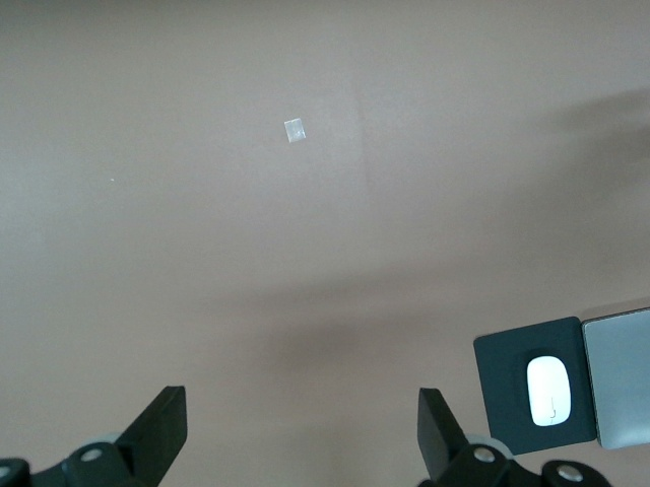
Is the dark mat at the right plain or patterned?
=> Plain, with no pattern
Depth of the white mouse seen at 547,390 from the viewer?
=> about 23.3 inches
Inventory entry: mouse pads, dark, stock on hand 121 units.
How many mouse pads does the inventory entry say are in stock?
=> The entry says 121 units are in stock.
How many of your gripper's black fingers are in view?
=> Two
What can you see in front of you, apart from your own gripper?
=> I can see a white mouse on a dark pad, a flat silver-grey device beside it, and a small pale square on a plain light surface.
